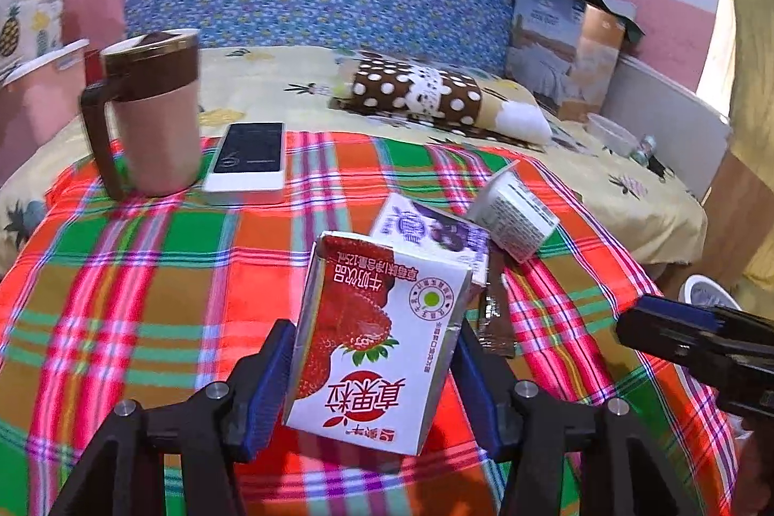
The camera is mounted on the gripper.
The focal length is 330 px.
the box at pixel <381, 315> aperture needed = 5 centimeters.
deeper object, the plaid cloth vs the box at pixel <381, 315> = The plaid cloth.
